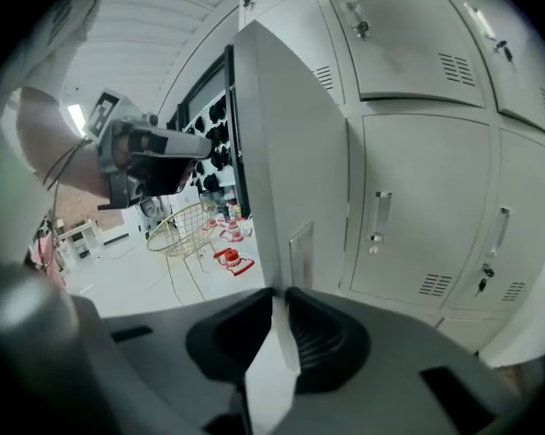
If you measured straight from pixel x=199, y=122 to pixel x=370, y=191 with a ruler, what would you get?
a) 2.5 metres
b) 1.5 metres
a) 2.5 metres
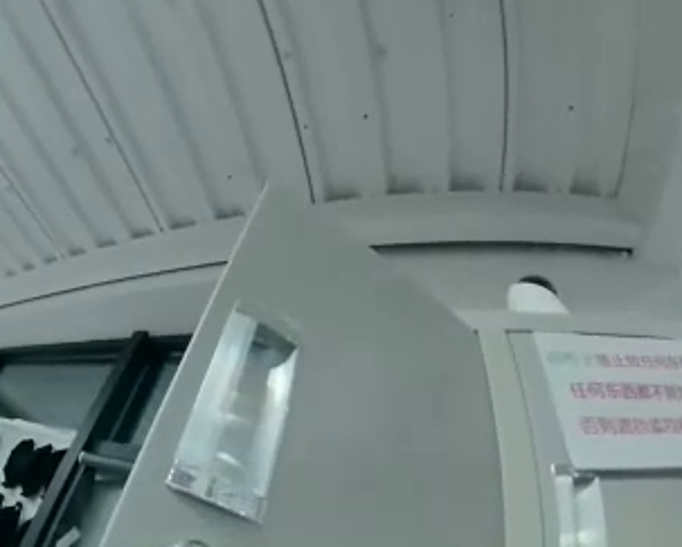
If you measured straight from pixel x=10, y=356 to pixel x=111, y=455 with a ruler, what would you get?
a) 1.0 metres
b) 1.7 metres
b) 1.7 metres
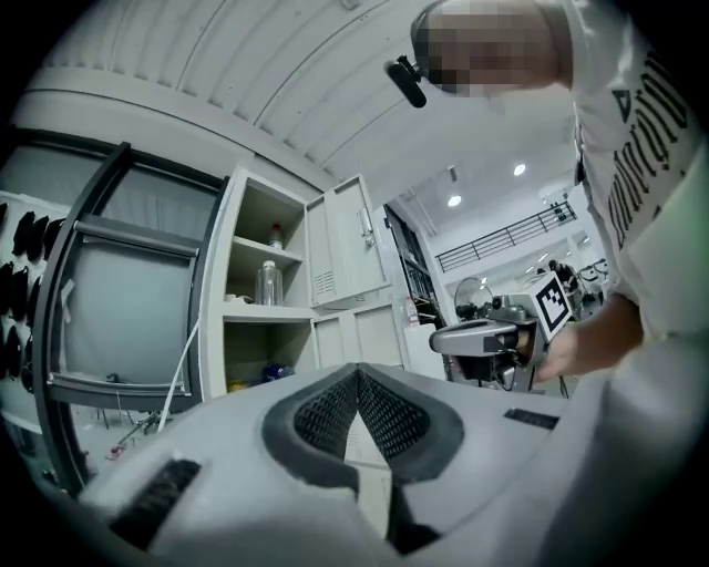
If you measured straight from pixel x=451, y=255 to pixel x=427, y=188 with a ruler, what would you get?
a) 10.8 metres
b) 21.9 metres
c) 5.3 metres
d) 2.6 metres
d) 2.6 metres
